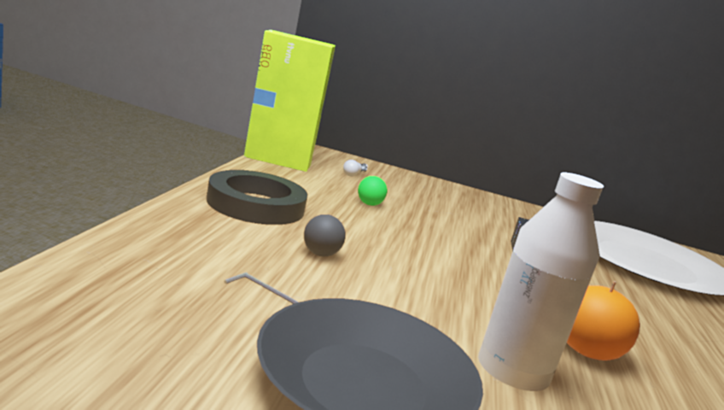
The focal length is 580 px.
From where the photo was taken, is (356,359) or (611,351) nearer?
(356,359)

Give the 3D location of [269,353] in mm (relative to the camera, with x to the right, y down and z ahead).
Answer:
(-60, 97, 378)

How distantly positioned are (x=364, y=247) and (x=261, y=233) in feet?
0.368

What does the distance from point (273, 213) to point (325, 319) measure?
8.45 inches

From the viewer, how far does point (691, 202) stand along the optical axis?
0.931 metres

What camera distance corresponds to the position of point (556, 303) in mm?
418

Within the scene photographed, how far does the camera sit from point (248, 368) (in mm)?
390

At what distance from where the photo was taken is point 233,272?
51.4 cm

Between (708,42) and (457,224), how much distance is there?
1.568 ft

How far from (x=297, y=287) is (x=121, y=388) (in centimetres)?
19.3

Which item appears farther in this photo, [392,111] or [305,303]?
[392,111]

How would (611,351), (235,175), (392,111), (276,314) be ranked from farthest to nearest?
(392,111)
(235,175)
(611,351)
(276,314)

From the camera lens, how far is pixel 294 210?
0.650 meters

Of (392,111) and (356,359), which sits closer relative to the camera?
(356,359)

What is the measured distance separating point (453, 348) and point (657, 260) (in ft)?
1.741

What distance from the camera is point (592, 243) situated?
414mm

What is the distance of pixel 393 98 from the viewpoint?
981 millimetres

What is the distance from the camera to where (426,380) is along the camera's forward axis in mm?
414

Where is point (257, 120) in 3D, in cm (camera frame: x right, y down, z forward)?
(-15.1, -12.2, 84.0)

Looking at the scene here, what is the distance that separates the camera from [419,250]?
0.664m

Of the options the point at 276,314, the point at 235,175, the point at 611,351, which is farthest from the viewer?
the point at 235,175

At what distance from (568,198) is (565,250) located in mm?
37

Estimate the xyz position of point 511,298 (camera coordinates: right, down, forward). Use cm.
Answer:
(11.2, 7.0, 43.4)
